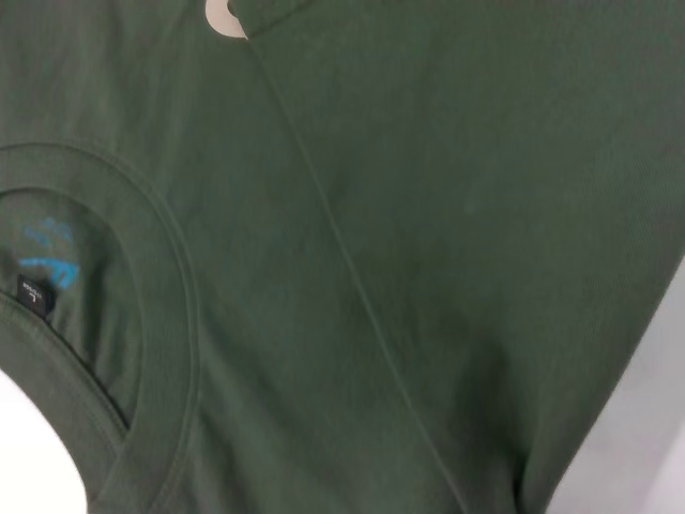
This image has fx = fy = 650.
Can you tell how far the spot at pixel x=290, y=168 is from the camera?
The depth is 0.267 metres.

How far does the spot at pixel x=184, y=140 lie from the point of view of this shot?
Around 0.277 metres.

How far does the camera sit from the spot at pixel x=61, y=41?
I'd say 0.297 metres.

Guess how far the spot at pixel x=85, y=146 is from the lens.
Looks like 0.289 metres.

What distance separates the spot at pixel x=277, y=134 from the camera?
I'd estimate 0.270 metres.

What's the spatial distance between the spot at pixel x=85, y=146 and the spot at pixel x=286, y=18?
Best guess: 0.105 metres.

